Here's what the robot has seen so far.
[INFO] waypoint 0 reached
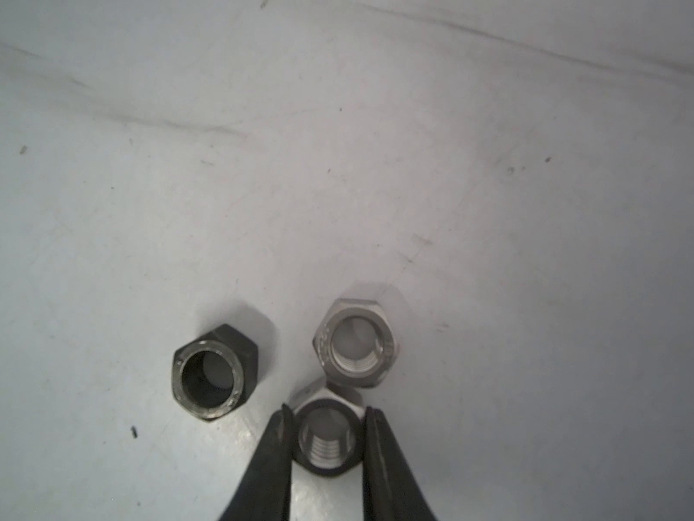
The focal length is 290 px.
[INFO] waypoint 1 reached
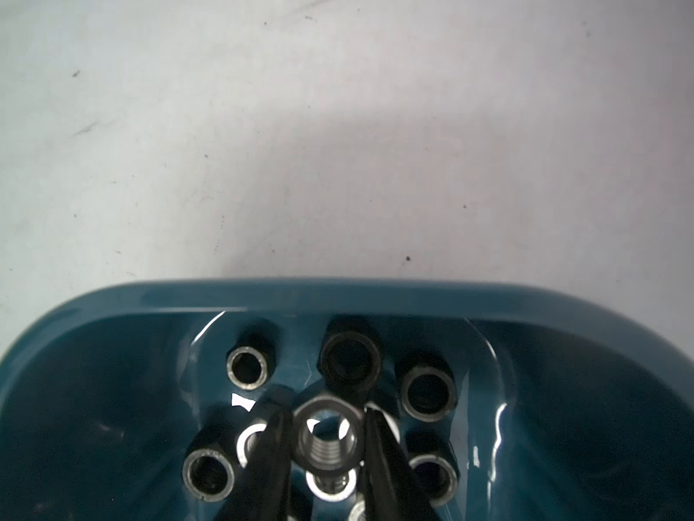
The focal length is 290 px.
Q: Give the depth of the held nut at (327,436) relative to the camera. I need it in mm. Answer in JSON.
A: {"result_mm": 99}
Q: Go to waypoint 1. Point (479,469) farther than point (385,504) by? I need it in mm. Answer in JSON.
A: {"result_mm": 53}
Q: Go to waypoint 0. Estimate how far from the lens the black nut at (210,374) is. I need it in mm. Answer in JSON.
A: {"result_mm": 95}
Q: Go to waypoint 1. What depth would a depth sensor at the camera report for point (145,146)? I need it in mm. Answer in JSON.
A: {"result_mm": 117}
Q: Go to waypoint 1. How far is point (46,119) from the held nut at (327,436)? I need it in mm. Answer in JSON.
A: {"result_mm": 168}
